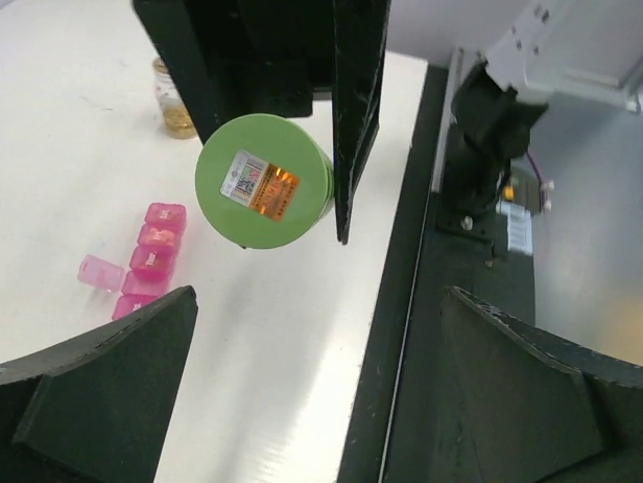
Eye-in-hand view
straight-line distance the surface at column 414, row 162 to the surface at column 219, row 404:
0.38 m.
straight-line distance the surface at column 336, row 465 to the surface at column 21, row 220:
0.42 m.
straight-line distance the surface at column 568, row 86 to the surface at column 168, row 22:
0.72 m.
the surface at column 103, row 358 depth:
0.09 m.
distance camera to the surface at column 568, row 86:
0.68 m.
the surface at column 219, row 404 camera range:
0.36 m.
